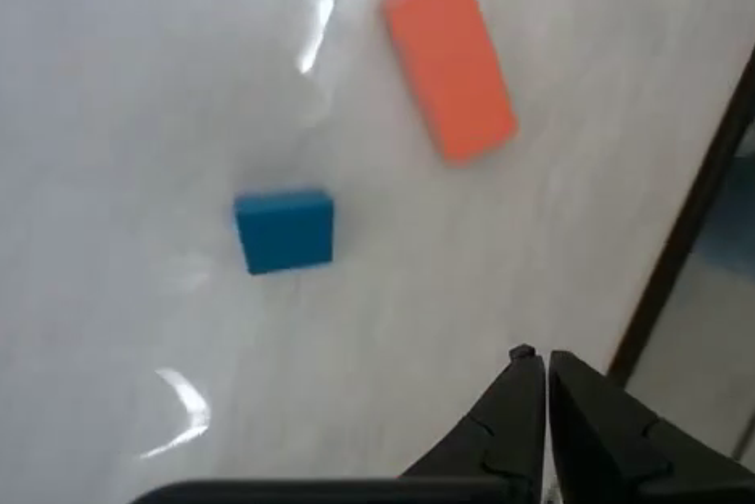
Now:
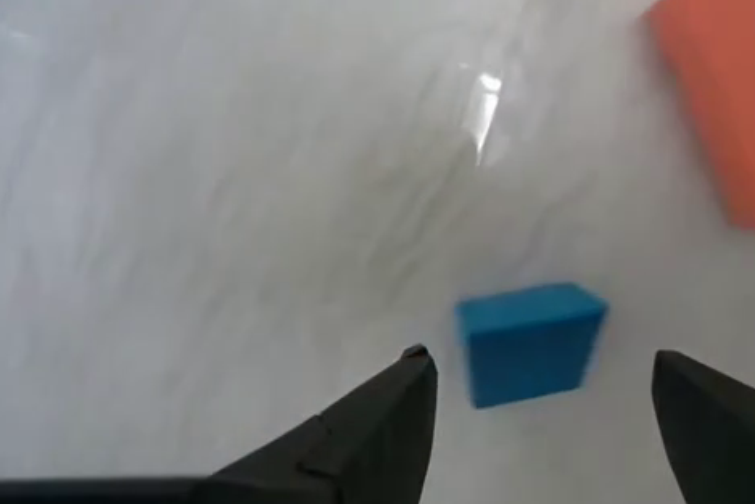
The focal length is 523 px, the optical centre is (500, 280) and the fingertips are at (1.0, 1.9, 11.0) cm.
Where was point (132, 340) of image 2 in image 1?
out of view
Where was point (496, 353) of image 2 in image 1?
[260, 232]
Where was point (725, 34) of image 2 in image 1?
[427, 26]
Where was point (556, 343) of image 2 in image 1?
[306, 227]
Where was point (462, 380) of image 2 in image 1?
[241, 253]
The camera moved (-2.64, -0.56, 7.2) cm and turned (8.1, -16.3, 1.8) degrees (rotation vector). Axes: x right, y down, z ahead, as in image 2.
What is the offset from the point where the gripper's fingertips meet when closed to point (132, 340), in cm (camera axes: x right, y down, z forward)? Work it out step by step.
In image 1: out of view, so can't triangulate
Depth by eye: about 11.9 cm
Right of the camera = (x - centre x) * depth / focal length = (132 - 500) * 11.9 / 523 = -8.4 cm
Down from the camera = (y - centre y) * depth / focal length = (340 - 280) * 11.9 / 523 = 1.4 cm
From the fingertips = (right, down, depth) - fingertips = (-8.4, 1.4, 11.9) - (1.0, 1.9, 11.0) = (-9.4, -0.5, 0.9) cm
Would closing now pinch that exact spot? no
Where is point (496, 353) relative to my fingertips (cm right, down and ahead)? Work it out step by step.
In image 1: (260, 232)
Lens distortion: small
Without the rotation = (260, 232) rotated by (-8.1, 16.3, -1.8) degrees = (424, 312)
Shift in x = 424 - 496 = -72 px
Pixels from centre = 424 - 500 = -76 px
Depth = (focal length * move right - pixels from centre * move ahead) / shift = (523 * (-2.64) - (-76) * 7.2) / (-72) = (-1380.72 - (-547.2)) / (-72) = -833.52 / (-72) = 11.6 cm
Right of the camera = (x - centre x) * depth / focal length = (496 - 500) * 11.6 / 523 = -0.1 cm
Down from the camera = (y - centre y) * depth / focal length = (353 - 280) * 11.6 / 523 = 1.6 cm
From the fingertips = (right, down, depth) - fingertips = (-0.1, 1.6, 11.6) - (1.0, 1.9, 11.0) = (-1.1, -0.3, 0.6) cm
Would closing now pinch that exact spot? maybe
